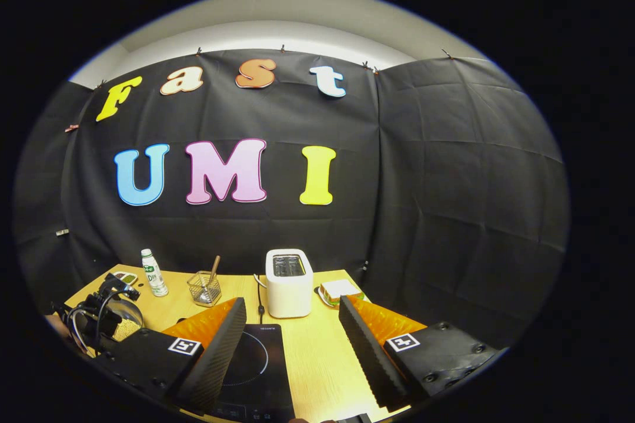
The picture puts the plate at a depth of 57.0 centimetres.
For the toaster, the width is 12.3 centimetres.
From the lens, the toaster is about 46.3 centimetres away.
